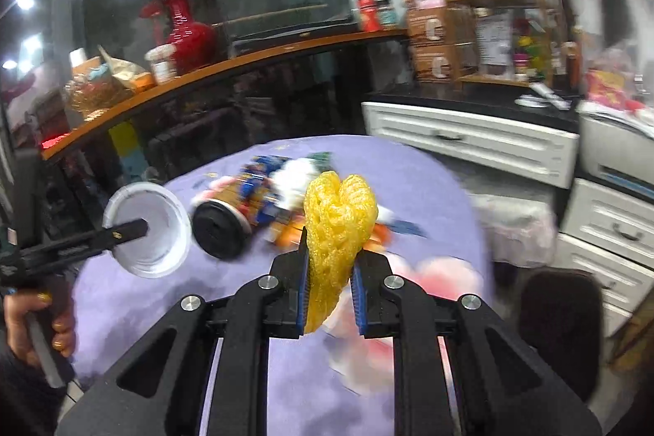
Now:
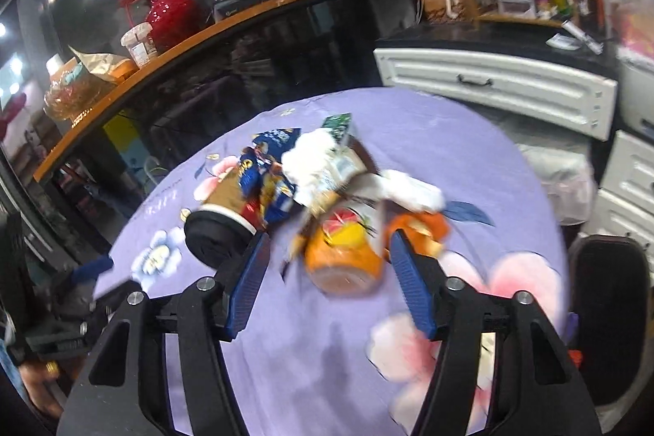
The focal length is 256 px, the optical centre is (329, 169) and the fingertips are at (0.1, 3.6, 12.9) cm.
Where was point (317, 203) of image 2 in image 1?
[295, 208]
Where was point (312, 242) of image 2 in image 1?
[285, 234]
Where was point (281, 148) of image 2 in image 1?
[272, 169]
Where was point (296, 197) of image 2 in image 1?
[279, 204]
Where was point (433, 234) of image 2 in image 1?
[378, 239]
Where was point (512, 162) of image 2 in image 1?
[457, 199]
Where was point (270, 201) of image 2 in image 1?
[260, 206]
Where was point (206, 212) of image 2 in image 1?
[213, 203]
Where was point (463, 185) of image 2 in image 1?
[413, 211]
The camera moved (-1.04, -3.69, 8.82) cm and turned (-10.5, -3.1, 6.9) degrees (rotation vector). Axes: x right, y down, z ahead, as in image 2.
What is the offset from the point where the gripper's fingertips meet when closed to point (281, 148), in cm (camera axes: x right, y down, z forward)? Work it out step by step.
Same point in image 1: (272, 169)
Lens distortion: small
Without the rotation = (272, 169) rotated by (10.5, 3.1, -6.9) degrees = (283, 128)
Shift in y = 128 - 148 = -20 px
Pixels from centre = 128 - 169 = -41 px
Depth = (focal length * move down - pixels from centre * move ahead) / shift = (256 * (-3.69) - (-41) * 8.82) / (-20) = (-944.64 - (-361.62)) / (-20) = -583.02 / (-20) = 29.2 cm
Right of the camera = (x - centre x) * depth / focal length = (281 - 329) * 29.2 / 256 = -5.5 cm
Down from the camera = (y - centre y) * depth / focal length = (148 - 169) * 29.2 / 256 = -2.4 cm
From the fingertips = (right, down, depth) - fingertips = (-5.5, -2.4, 29.2) - (0.1, 3.6, 12.9) = (-5.6, -6.0, 16.3) cm
Between the fingers? no
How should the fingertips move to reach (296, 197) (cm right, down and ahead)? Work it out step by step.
Same point in image 1: (279, 204)
Lens distortion: small
Without the rotation = (279, 204) rotated by (10.5, 3.1, -6.9) degrees = (295, 162)
Shift in y = 162 - 197 = -35 px
Pixels from centre = 162 - 169 = -7 px
Depth = (focal length * move down - pixels from centre * move ahead) / shift = (256 * (-3.69) - (-7) * 8.82) / (-35) = (-944.64 - (-61.74)) / (-35) = -882.9 / (-35) = 25.2 cm
Right of the camera = (x - centre x) * depth / focal length = (296 - 329) * 25.2 / 256 = -3.2 cm
Down from the camera = (y - centre y) * depth / focal length = (197 - 169) * 25.2 / 256 = 2.8 cm
From the fingertips = (right, down, depth) - fingertips = (-3.2, 2.8, 25.2) - (0.1, 3.6, 12.9) = (-3.3, -0.8, 12.3) cm
Between the fingers? no
